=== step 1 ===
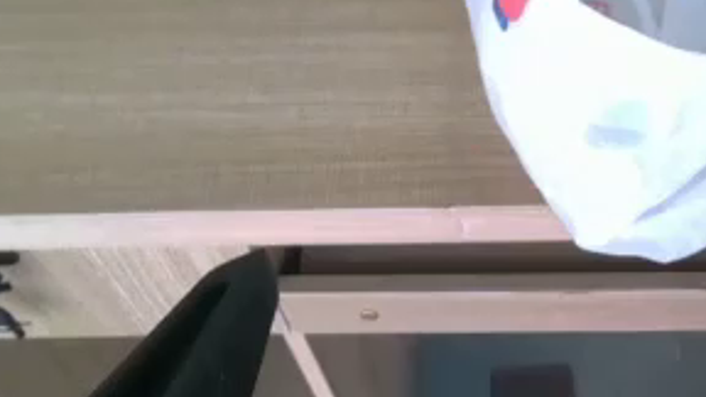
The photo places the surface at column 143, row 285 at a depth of 51.7 centimeters.
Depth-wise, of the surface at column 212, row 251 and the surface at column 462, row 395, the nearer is the surface at column 212, row 251.
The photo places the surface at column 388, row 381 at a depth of 90.1 centimeters.
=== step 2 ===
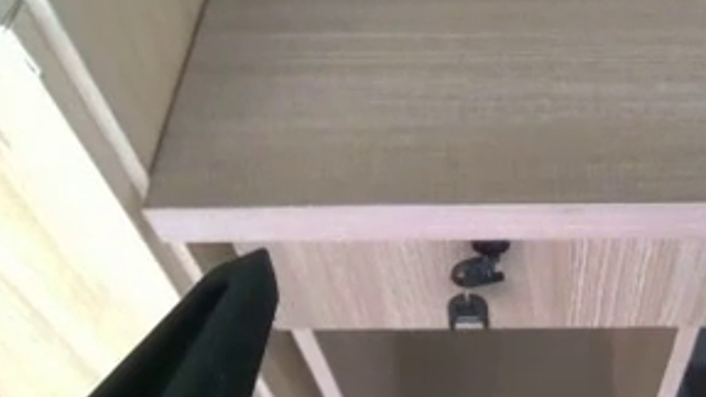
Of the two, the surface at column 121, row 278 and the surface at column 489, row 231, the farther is the surface at column 121, row 278.
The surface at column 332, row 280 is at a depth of 49.1 centimeters.
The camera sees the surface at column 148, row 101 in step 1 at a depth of 49.0 centimeters.
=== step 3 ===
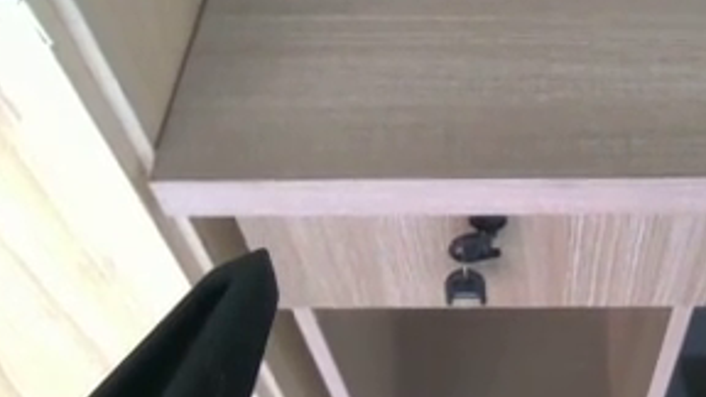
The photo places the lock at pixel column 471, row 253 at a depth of 45.0 centimeters.
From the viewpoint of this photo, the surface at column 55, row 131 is 42.8 centimeters away.
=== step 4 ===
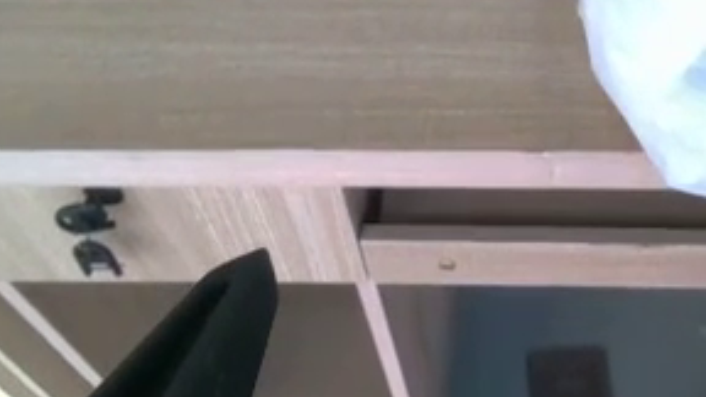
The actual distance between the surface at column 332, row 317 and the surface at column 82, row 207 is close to 61.3 centimeters.
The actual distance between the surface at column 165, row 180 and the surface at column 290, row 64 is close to 9.7 centimeters.
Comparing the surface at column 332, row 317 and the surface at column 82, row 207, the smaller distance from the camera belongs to the surface at column 82, row 207.
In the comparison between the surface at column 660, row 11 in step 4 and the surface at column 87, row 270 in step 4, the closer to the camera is the surface at column 660, row 11 in step 4.
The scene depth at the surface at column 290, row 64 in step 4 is 49.6 centimeters.
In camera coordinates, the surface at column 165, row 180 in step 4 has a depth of 47.8 centimeters.
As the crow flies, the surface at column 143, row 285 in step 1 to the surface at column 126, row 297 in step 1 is 2.0 centimeters.
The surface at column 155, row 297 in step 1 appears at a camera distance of 52.8 centimeters.
